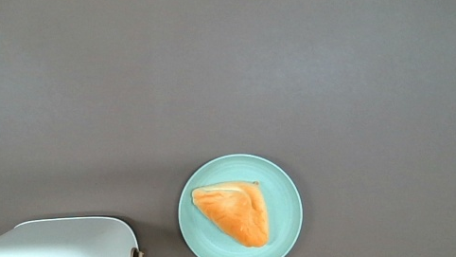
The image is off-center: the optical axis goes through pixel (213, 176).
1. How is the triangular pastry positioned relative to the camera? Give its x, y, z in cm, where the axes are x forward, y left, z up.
[56.7, -3.2, -5.7]
